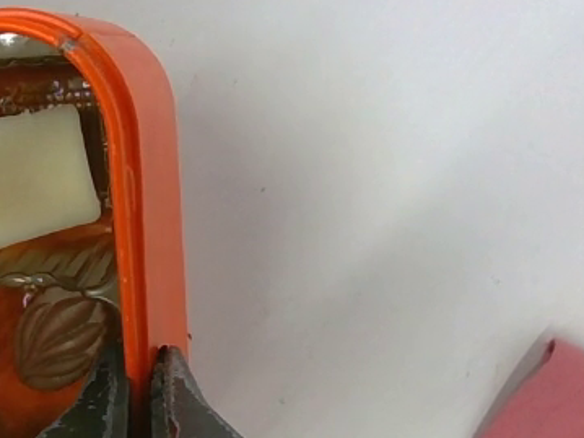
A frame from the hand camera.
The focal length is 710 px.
### what depth is pixel (340,233) at
I need it in cm. Just the number.
25.7

### Looking at this photo, what's the depth of pixel (308,433), in cm? Just the number.
25.7

### Pixel (269,135): less than 60cm from camera?
yes

